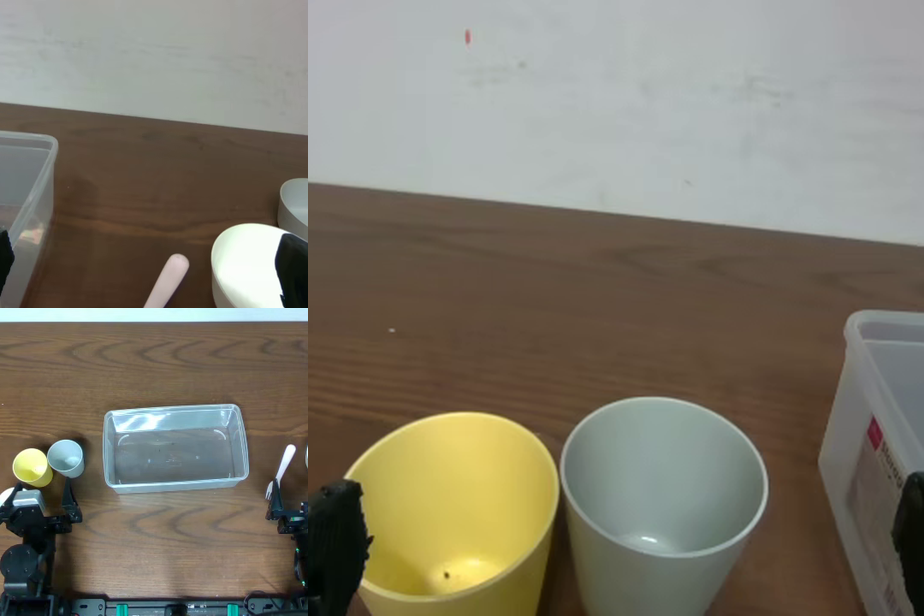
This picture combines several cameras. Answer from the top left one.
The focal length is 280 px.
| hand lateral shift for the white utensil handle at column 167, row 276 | Right: 1.0 inches |
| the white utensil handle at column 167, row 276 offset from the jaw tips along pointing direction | 5.0 inches |
